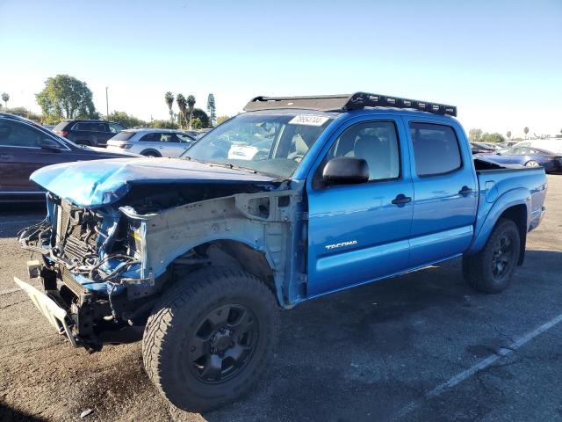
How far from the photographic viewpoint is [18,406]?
2.70 metres

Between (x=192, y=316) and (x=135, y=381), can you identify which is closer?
(x=192, y=316)

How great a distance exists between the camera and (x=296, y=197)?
3076mm

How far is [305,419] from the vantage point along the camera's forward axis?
2.74 meters

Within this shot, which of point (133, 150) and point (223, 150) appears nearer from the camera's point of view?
point (223, 150)

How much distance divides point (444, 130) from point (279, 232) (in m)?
2.42

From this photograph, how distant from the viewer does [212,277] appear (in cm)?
269

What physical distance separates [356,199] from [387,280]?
2377mm

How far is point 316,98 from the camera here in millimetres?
4113

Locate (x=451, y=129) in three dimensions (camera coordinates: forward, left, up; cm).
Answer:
(459, -179, 85)

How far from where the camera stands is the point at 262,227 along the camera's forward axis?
2.97 metres

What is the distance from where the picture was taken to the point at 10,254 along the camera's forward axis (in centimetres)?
559

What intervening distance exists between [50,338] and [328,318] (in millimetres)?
2431

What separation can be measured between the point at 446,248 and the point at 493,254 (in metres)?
1.01

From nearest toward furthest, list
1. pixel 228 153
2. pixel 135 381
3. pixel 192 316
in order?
1. pixel 192 316
2. pixel 135 381
3. pixel 228 153

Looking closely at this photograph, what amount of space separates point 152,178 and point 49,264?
135 cm

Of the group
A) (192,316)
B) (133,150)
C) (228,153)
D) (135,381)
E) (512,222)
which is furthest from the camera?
(133,150)

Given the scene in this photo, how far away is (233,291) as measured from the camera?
272 cm

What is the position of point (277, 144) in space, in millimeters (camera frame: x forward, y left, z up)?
(3625, 25, 548)

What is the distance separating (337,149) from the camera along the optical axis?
137 inches

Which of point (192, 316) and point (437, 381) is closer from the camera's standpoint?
point (192, 316)

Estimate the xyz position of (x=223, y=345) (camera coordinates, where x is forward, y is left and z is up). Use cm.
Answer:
(280, 37, -86)

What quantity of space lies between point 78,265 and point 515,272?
5.64m
